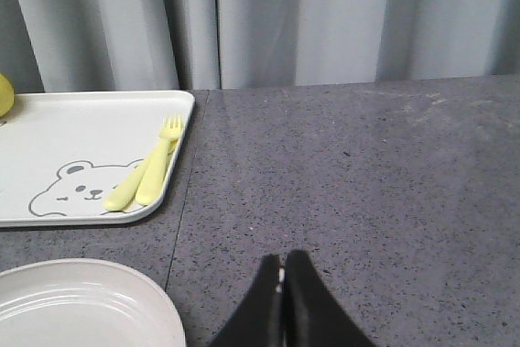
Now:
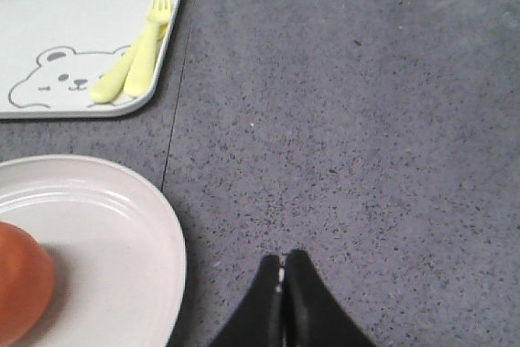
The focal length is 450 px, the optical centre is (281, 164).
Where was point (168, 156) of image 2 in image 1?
[173, 259]
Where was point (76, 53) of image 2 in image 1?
[93, 166]
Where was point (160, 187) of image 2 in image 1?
[164, 288]
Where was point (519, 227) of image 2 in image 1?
[504, 323]
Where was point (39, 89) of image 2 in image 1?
[58, 199]
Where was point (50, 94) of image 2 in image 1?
[67, 204]
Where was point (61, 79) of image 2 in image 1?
[78, 190]
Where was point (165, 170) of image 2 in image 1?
[169, 273]
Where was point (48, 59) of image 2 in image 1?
[68, 172]
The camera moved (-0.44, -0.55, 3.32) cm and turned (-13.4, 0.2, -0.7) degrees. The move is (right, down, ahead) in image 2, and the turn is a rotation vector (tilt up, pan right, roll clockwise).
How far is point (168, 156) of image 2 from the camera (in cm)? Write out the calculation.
Match in image 1: (173, 259)
Lens distortion: small
Corrected for the turn = (173, 259) rotated by (13.4, -0.2, 0.7) degrees = (173, 151)
Disparity in x = 173 − 168 = 5 px, too small to triangulate
Depth by eye ≈ 34.6 cm
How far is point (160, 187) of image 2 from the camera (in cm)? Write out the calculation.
Match in image 1: (164, 288)
Lens distortion: small
Corrected for the turn = (164, 288) rotated by (13.4, -0.2, 0.7) degrees = (166, 178)
Disparity in y = 178 − 187 = -9 px, too small to triangulate
Depth by eye ≈ 32.7 cm
